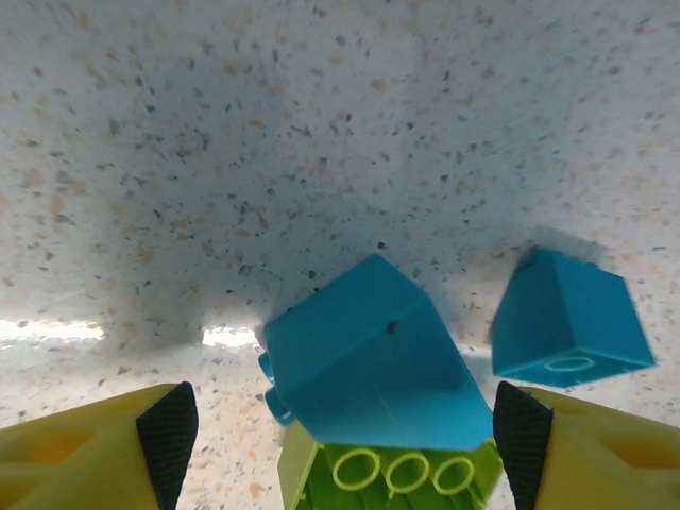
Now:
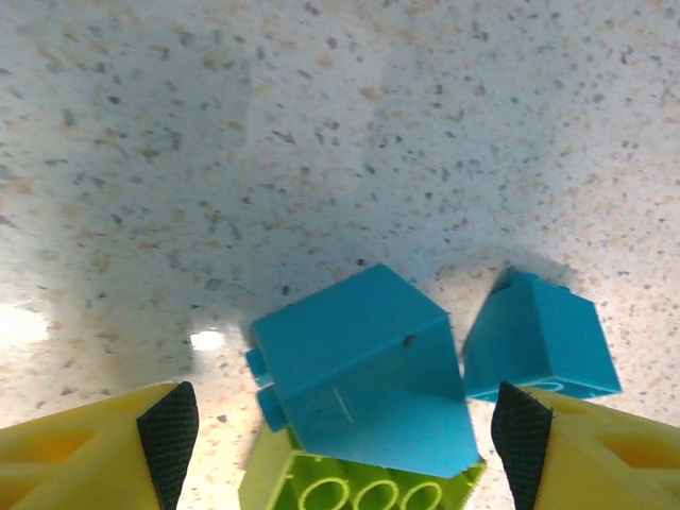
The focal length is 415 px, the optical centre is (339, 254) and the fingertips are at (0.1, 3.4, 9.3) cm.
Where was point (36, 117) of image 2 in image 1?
[88, 128]
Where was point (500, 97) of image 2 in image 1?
[510, 77]
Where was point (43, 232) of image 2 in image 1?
[96, 228]
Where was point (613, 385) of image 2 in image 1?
[648, 359]
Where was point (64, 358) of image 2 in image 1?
[118, 340]
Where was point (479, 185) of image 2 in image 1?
[495, 165]
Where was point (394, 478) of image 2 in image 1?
[422, 453]
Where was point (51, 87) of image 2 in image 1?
[99, 102]
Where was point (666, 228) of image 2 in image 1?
out of view
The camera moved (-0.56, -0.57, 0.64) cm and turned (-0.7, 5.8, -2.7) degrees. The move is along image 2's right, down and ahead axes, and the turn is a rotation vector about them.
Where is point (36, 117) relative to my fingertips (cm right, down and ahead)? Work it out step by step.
In image 1: (88, 128)
Lens distortion: small
With the camera's turn undone = (88, 128) rotated by (0.7, -5.8, 2.7) degrees = (32, 100)
Disparity in y = 100 - 117 = -17 px
Pixels from centre = 100 - 254 = -154 px
Depth = (focal length × move down - pixels from centre × move ahead) / disparity = (415 × (-0.57) - (-154) × 0.64) / (-17) = (-236.55 - (-98.56)) / (-17) = -137.99 / (-17) = 8.1 cm
Right of the camera = (x - centre x) × depth / focal length = (36 - 339) × 8.1 / 415 = -5.9 cm
Down from the camera = (y - centre y) × depth / focal length = (117 - 254) × 8.1 / 415 = -2.7 cm
From the fingertips = (right, down, depth) - fingertips = (-5.9, -2.7, 8.1) - (0.1, 3.4, 9.3) = (-6.0, -6.1, -1.2) cm
Between the fingers? no
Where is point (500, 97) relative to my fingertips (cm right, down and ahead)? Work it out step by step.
In image 1: (510, 77)
Lens distortion: small
With the camera's turn undone = (510, 77) rotated by (0.7, -5.8, 2.7) degrees = (471, 85)
Disparity in x = 471 - 500 = -29 px
Pixels from centre = 471 - 339 = 132 px
Depth = (focal length × move right - pixels from centre × move ahead) / disparity = (415 × (-0.56) - 132 × 0.64) / (-29) = (-232.4 - 84.48) / (-29) = -316.88 / (-29) = 10.9 cm
Right of the camera = (x - centre x) × depth / focal length = (500 - 339) × 10.9 / 415 = 4.2 cm
Down from the camera = (y - centre y) × depth / focal length = (97 - 254) × 10.9 / 415 = -4.1 cm
From the fingertips = (right, down, depth) - fingertips = (4.2, -4.1, 10.9) - (0.1, 3.4, 9.3) = (4.1, -7.5, 1.6) cm
Between the fingers? no
